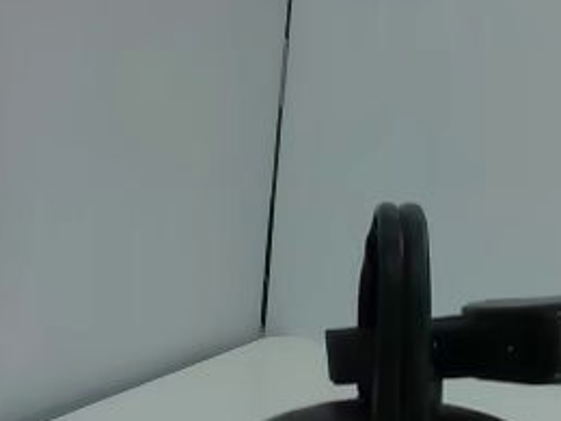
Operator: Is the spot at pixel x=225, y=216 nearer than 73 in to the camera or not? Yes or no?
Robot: Yes
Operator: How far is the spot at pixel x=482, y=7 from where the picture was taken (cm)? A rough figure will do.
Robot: 85
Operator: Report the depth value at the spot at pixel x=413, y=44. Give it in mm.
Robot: 873
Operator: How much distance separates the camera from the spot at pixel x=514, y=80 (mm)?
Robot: 846
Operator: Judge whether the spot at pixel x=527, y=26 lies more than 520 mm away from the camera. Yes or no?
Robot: Yes
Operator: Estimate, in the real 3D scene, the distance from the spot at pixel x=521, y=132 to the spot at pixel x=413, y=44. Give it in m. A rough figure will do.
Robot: 0.09
